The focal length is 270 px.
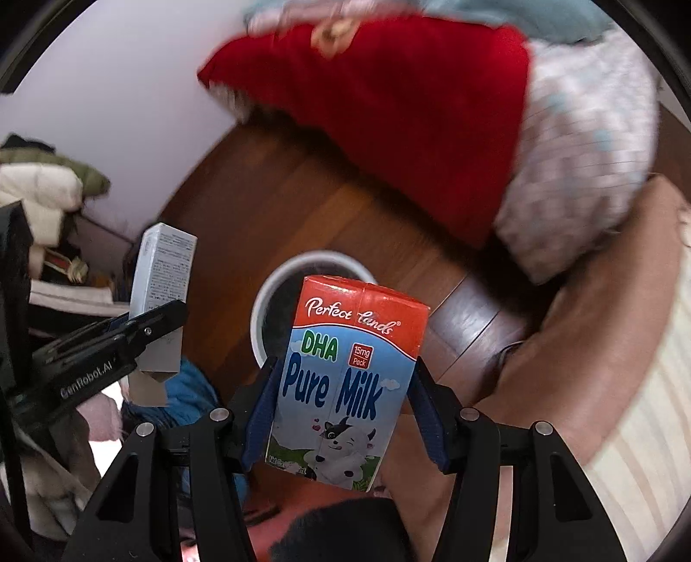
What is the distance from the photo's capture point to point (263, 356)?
0.45 m

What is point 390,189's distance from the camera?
76.3 cm

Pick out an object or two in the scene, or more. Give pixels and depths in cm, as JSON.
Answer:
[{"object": "milk carton", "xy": [345, 385], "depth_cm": 9.2}]

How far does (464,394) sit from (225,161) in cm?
144.0

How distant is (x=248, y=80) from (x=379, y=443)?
1.08 metres

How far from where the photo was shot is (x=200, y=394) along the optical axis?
0.67 meters

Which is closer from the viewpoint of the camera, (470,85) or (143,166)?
(470,85)

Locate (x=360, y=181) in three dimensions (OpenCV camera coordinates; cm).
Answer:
(5.6, -36.3, 81.1)

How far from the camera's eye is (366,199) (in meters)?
0.79

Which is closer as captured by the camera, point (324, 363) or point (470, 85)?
point (324, 363)

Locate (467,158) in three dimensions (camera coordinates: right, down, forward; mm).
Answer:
(195, -213, 350)

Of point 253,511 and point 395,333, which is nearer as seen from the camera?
point 395,333

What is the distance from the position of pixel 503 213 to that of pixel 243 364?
2.622 feet

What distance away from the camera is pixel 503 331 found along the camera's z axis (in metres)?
0.55

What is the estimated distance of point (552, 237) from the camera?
0.29 metres

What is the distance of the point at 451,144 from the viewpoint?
353 millimetres

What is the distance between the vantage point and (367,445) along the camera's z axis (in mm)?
89

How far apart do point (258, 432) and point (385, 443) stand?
4.7 centimetres
